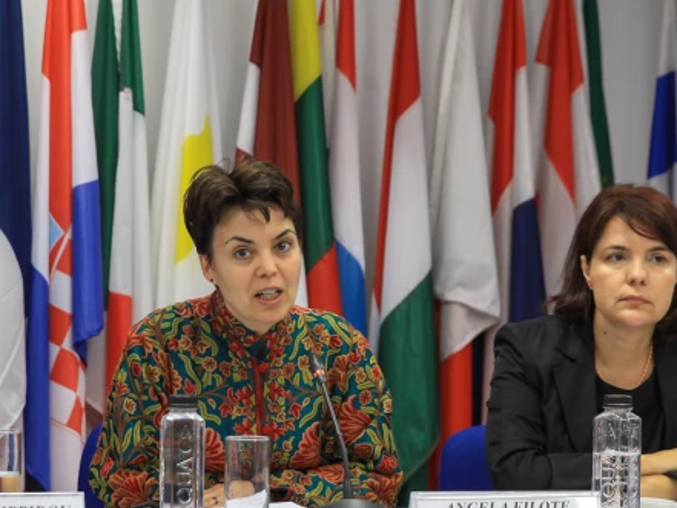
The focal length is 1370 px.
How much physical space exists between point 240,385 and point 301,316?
21 cm

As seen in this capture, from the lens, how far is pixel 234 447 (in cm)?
189

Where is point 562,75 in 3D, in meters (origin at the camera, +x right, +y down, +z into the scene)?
(0.71, -0.56, 4.38)

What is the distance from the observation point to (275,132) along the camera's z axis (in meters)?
4.02

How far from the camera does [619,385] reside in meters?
2.79

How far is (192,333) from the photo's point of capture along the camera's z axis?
2.57m

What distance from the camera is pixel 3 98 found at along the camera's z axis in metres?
3.66

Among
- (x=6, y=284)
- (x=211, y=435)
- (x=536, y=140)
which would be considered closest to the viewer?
(x=211, y=435)

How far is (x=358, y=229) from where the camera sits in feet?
13.4

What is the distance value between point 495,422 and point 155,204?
1519 millimetres

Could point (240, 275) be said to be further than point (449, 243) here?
No

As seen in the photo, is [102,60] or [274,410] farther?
[102,60]

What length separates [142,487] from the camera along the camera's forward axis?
93.3 inches

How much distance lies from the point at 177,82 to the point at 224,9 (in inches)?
14.4

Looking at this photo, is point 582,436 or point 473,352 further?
point 473,352

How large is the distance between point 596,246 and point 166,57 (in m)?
1.75

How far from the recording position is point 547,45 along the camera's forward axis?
14.5ft

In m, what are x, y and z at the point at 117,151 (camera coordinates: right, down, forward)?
(-0.63, -0.29, 3.86)

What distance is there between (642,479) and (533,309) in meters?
1.74

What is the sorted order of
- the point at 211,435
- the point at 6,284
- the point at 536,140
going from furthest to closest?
the point at 536,140, the point at 6,284, the point at 211,435

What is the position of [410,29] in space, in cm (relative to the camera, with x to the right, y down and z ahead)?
(22, -69, 423)

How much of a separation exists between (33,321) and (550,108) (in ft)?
5.87

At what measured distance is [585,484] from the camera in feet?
8.36
